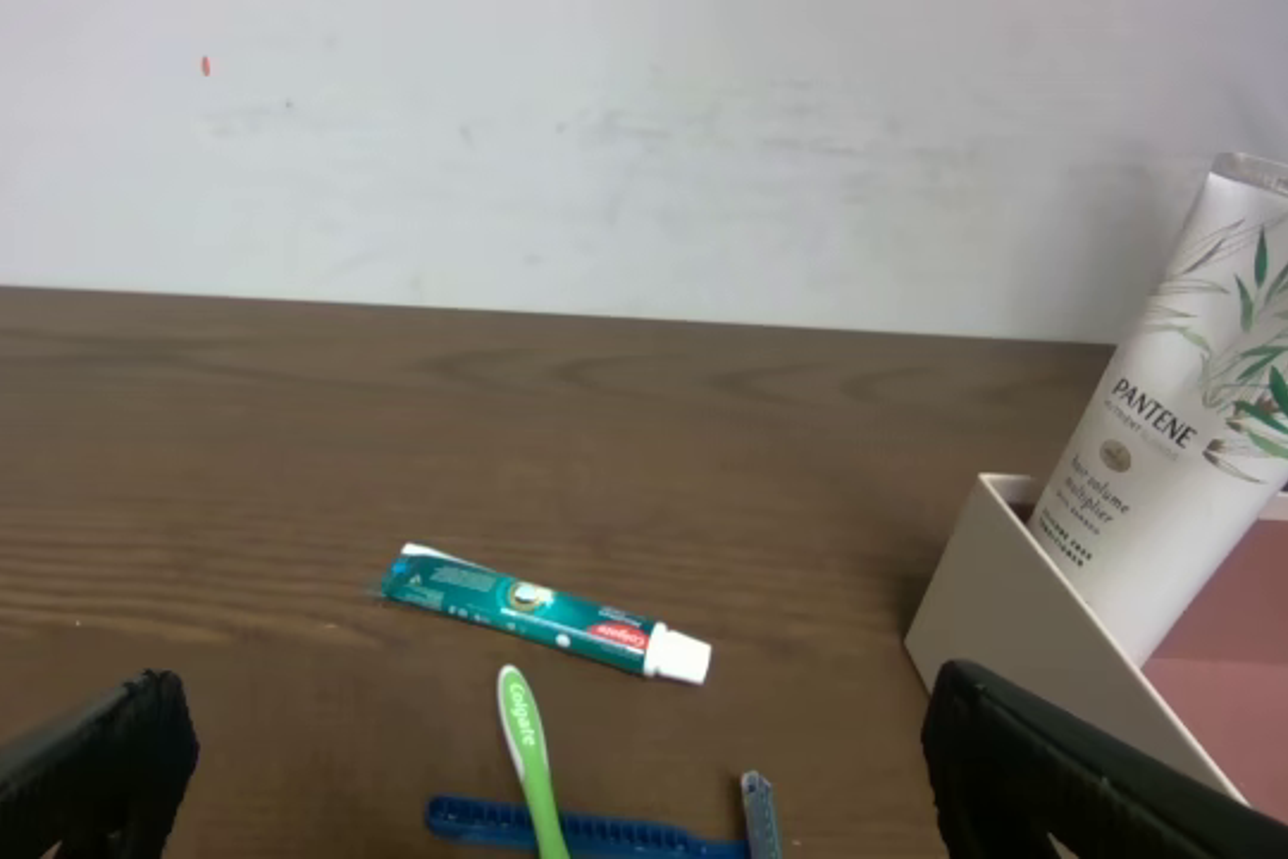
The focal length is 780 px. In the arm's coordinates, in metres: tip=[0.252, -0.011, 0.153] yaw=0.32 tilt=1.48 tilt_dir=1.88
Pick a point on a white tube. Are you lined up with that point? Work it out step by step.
White tube: at (1179, 461)
Going straight down, the gripper lands: below the image
Offset right in the image: about 0.190 m
Offset up in the image: about 0.122 m
Image right, in the arm's axes = (cos(yaw), sin(yaw)) = (cos(0.32), sin(0.32)) = (0.949, 0.315)
Image up, in the arm's axes = (-sin(yaw), cos(yaw)) = (-0.315, 0.949)
Move = offset right * image right + offset up * image up = 0.190 * (0.949, 0.315) + 0.122 * (-0.315, 0.949) = (0.142, 0.176) m
Target = tip + move = (0.252, -0.011) + (0.142, 0.176) = (0.394, 0.165) m
Length of the move = sqrt(0.142^2 + 0.176^2) = 0.226 m
Lined up (within 0.02 m)? 0.226 >= 0.02, so no
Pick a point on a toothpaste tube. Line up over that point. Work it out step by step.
Toothpaste tube: at (435, 583)
Going straight down, the gripper lands: below the image
Offset right in the image: about -0.030 m
Offset up in the image: about 0.189 m
Image right, in the arm's axes = (cos(yaw), sin(yaw)) = (cos(0.32), sin(0.32)) = (0.949, 0.315)
Image up, in the arm's axes = (-sin(yaw), cos(yaw)) = (-0.315, 0.949)
Move = offset right * image right + offset up * image up = -0.030 * (0.949, 0.315) + 0.189 * (-0.315, 0.949) = (-0.088, 0.170) m
Target = tip + move = (0.252, -0.011) + (-0.088, 0.170) = (0.164, 0.159) m
Length of the move = sqrt((-0.088)^2 + 0.170^2) = 0.191 m
Lined up before moving (within 0.02 m)? 0.191 >= 0.02, so no
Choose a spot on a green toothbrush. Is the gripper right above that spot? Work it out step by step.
Green toothbrush: at (516, 700)
Going straight down, the gripper lands: below the image
Offset right in the image: about 0.005 m
Offset up in the image: about 0.125 m
Image right, in the arm's axes = (cos(yaw), sin(yaw)) = (cos(0.32), sin(0.32)) = (0.949, 0.315)
Image up, in the arm's axes = (-sin(yaw), cos(yaw)) = (-0.315, 0.949)
Move = offset right * image right + offset up * image up = 0.005 * (0.949, 0.315) + 0.125 * (-0.315, 0.949) = (-0.035, 0.120) m
Target = tip + move = (0.252, -0.011) + (-0.035, 0.120) = (0.217, 0.109) m
Length of the move = sqrt((-0.035)^2 + 0.120^2) = 0.125 m
Lined up (within 0.02 m)? 0.125 >= 0.02, so no
